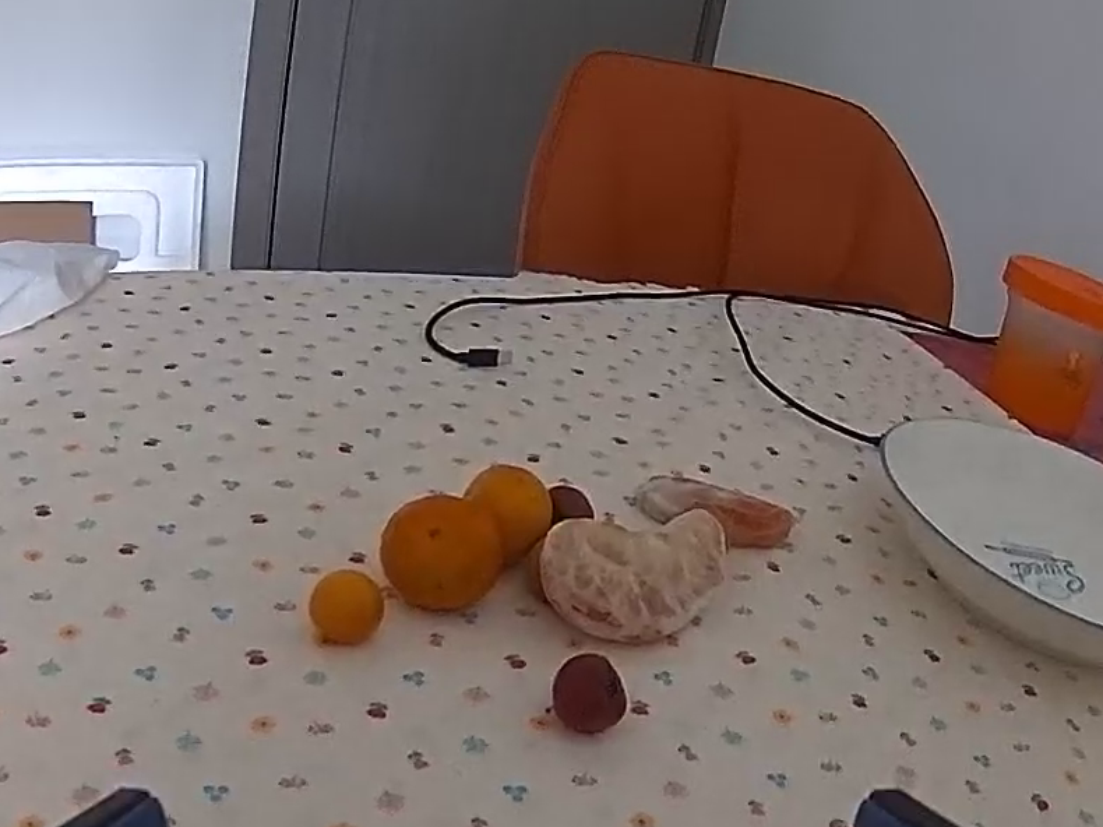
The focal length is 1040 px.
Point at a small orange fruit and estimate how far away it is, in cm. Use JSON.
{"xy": [439, 542], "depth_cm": 36.4}
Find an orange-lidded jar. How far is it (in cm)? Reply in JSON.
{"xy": [1059, 321], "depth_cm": 64.4}
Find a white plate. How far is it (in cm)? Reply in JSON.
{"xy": [1067, 555], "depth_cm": 49.8}
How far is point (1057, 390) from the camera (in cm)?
66.7
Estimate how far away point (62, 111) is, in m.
1.586
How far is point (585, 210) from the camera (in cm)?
88.4
